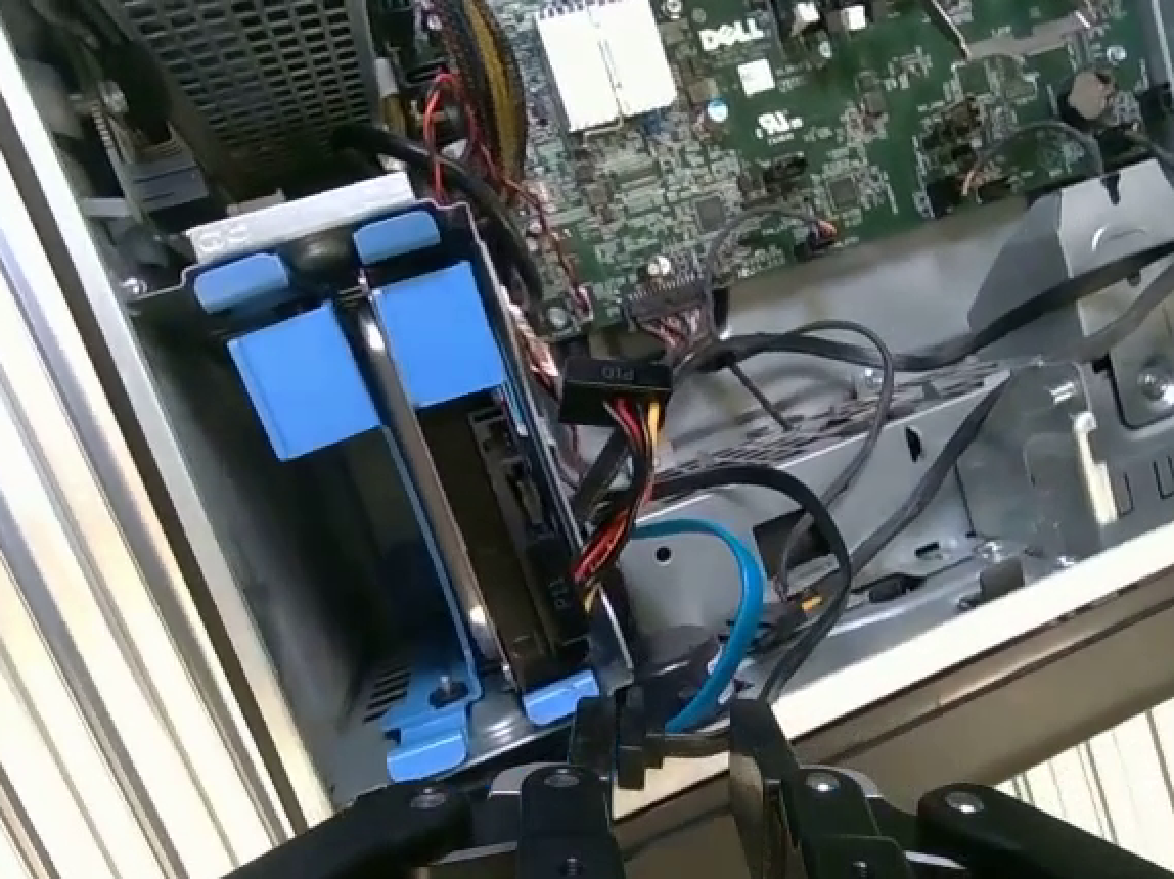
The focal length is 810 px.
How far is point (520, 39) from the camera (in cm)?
30.1
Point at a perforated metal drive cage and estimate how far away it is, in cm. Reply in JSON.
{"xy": [273, 72], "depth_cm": 21.1}
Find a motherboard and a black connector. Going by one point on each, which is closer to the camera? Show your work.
Motherboard: pixel (831, 111), depth ~ 33.0 cm
Black connector: pixel (590, 379), depth ~ 17.1 cm
Compare the depths: 17.1 < 33.0
Answer: black connector
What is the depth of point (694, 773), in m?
0.17
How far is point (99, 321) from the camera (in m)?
0.14
